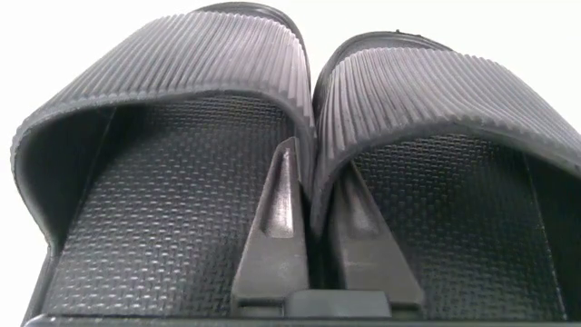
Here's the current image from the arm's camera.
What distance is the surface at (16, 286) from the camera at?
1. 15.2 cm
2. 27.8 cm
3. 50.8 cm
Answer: 1. 15.2 cm
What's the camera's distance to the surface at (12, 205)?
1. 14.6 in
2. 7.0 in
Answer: 2. 7.0 in
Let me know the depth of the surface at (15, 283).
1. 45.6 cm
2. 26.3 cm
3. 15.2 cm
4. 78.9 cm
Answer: 3. 15.2 cm
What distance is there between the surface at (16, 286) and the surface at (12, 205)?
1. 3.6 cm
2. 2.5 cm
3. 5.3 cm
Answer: 3. 5.3 cm
